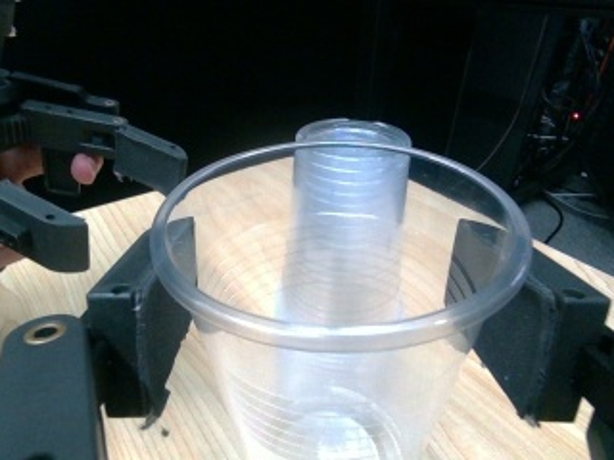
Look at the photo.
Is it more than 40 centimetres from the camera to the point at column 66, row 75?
Yes.
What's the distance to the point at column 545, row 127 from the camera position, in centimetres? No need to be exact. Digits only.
162
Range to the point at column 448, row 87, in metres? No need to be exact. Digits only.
1.38
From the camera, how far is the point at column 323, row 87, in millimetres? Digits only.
1317
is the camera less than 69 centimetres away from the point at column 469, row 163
No.
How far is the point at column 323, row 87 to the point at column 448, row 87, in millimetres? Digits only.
413
